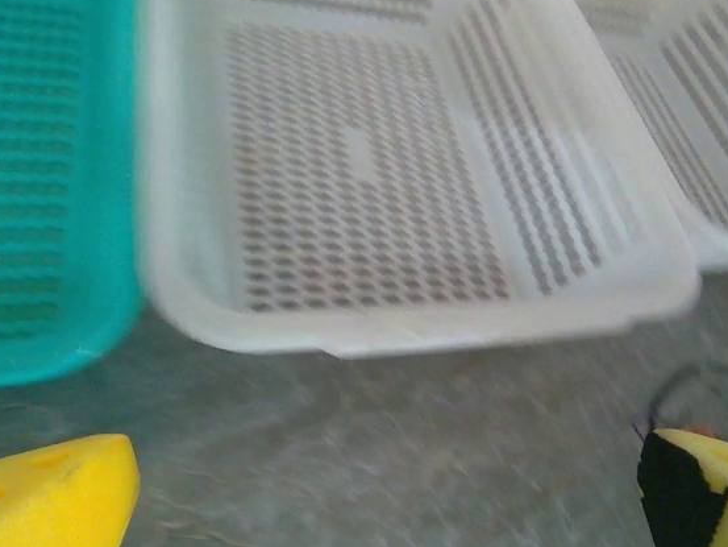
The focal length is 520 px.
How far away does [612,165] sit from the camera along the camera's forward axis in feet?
0.98

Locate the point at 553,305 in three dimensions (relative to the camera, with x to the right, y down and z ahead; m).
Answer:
(0.083, 0.014, 0.224)

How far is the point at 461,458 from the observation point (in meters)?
0.29

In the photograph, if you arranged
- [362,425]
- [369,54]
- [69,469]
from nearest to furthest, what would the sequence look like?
[69,469] < [362,425] < [369,54]

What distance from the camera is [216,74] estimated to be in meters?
0.36

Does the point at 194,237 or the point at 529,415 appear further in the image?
the point at 529,415

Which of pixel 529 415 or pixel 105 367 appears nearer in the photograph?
pixel 105 367

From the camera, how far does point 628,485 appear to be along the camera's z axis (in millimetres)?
310

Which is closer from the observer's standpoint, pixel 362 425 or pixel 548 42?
pixel 362 425

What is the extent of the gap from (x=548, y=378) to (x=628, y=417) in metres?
0.06

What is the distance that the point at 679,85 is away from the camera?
1.712ft

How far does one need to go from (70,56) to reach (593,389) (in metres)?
0.41

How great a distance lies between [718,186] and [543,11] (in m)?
0.26

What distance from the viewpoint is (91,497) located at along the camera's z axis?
3.31 inches

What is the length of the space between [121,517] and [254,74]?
0.34 metres

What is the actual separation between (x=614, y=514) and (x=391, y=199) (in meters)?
0.24

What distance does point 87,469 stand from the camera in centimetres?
8.3

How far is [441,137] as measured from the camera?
0.40 metres

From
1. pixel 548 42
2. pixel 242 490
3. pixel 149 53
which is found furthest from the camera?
pixel 548 42

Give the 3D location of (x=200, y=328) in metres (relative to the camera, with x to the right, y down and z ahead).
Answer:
(-0.055, 0.019, 0.177)

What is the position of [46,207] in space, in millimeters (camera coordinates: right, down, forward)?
(-176, -37, 290)

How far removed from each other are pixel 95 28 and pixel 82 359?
291mm

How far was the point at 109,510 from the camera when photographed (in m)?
0.09
